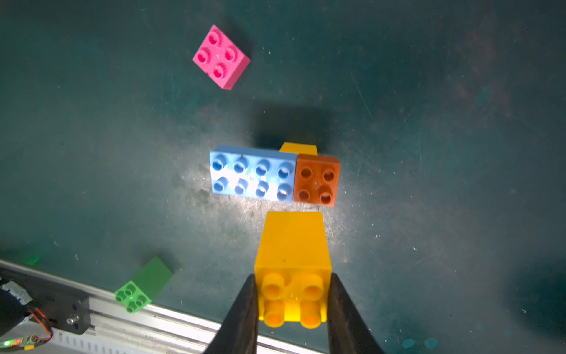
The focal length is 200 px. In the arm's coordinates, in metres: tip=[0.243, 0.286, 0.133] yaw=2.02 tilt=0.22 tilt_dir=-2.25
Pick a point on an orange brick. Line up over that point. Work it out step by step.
Orange brick: pixel (317, 182)
Going straight down, the gripper lands at: (288, 287)
Error right in the picture: about 0.015 m
Error up in the picture: about 0.029 m
Picture right, in the arm's axes = (cos(yaw), sin(yaw)) = (cos(2.02), sin(2.02)) = (-0.434, 0.901)
Picture up, in the arm's axes = (-sin(yaw), cos(yaw)) = (-0.901, -0.434)
Move = error right * picture right + error up * picture up = 0.015 * (-0.434, 0.901) + 0.029 * (-0.901, -0.434) = (-0.033, 0.001) m
Target = tip + move = (0.243, 0.286) + (-0.033, 0.001) = (0.210, 0.287) m
Distance to move = sqrt((-0.033)^2 + 0.001^2) = 0.033 m
Lined up before the move (within 0.02 m)? 0.033 >= 0.02, so no
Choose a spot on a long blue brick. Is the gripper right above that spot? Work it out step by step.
Long blue brick: pixel (252, 173)
Going straight down, the gripper lands at: (288, 287)
Error right in the picture: about -0.033 m
Error up in the picture: about 0.036 m
Picture right, in the arm's axes = (cos(yaw), sin(yaw)) = (cos(2.02), sin(2.02)) = (-0.434, 0.901)
Picture up, in the arm's axes = (-sin(yaw), cos(yaw)) = (-0.901, -0.434)
Move = error right * picture right + error up * picture up = -0.033 * (-0.434, 0.901) + 0.036 * (-0.901, -0.434) = (-0.018, -0.045) m
Target = tip + move = (0.243, 0.286) + (-0.018, -0.045) = (0.225, 0.241) m
Distance to move = sqrt((-0.018)^2 + (-0.045)^2) = 0.048 m
Lined up (within 0.02 m)? 0.048 >= 0.02, so no
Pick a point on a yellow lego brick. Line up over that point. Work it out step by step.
Yellow lego brick: pixel (292, 260)
Going straight down, the gripper lands at: (288, 287)
Error right in the picture: about 0.003 m
Error up in the picture: about 0.020 m
Picture right, in the arm's axes = (cos(yaw), sin(yaw)) = (cos(2.02), sin(2.02)) = (-0.434, 0.901)
Picture up, in the arm's axes = (-sin(yaw), cos(yaw)) = (-0.901, -0.434)
Move = error right * picture right + error up * picture up = 0.003 * (-0.434, 0.901) + 0.020 * (-0.901, -0.434) = (-0.019, -0.006) m
Target = tip + move = (0.243, 0.286) + (-0.019, -0.006) = (0.224, 0.280) m
Distance to move = sqrt((-0.019)^2 + (-0.006)^2) = 0.01992 m
Lined up before the move (within 0.02 m)? 0.01992 < 0.02, so yes
